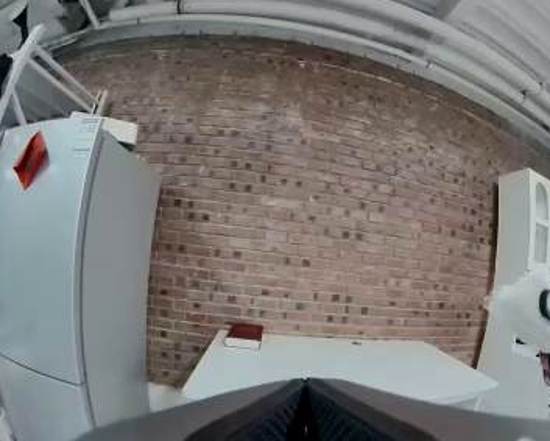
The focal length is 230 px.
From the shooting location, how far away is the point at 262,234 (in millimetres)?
1238

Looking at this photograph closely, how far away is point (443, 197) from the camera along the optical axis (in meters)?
1.33

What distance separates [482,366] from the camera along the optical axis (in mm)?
1076

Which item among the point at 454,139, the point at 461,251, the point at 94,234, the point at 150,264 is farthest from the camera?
the point at 454,139

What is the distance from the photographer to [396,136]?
136.9cm

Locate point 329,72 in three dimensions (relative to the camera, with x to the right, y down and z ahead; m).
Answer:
(0.322, -0.968, 1.418)

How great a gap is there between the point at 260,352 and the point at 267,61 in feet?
5.42

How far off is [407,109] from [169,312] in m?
1.92

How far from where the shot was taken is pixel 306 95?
54.22 inches

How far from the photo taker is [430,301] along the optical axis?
47.96 inches

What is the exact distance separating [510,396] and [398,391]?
1.16 meters

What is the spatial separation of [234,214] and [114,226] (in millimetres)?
580

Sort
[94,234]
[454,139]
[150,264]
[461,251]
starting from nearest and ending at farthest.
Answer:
[94,234] → [150,264] → [461,251] → [454,139]

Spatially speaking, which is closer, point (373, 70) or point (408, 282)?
point (408, 282)

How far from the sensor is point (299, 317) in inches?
46.36

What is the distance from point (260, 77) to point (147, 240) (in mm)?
1131

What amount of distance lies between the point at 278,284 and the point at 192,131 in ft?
3.19

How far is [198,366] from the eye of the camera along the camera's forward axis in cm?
71.9

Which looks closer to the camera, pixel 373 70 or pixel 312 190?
pixel 312 190

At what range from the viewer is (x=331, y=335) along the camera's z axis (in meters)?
1.16

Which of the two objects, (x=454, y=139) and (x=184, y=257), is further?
(x=454, y=139)

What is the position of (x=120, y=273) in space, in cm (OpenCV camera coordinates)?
(-63.5, 19.2, 87.5)

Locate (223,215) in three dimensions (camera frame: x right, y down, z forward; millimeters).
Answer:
(-269, -28, 1245)
